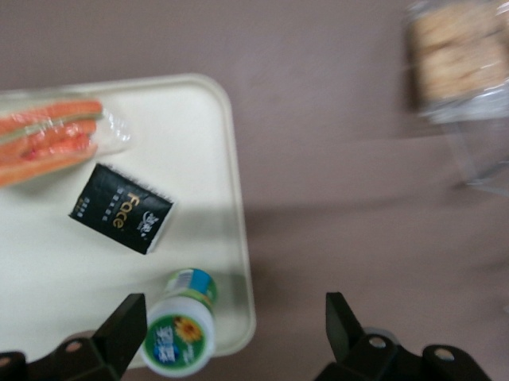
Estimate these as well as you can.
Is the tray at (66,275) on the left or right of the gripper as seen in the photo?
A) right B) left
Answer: B
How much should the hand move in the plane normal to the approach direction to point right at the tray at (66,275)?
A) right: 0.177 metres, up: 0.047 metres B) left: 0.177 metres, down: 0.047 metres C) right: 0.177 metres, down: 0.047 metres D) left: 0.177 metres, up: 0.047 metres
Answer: B
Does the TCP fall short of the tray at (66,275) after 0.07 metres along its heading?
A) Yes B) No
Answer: A
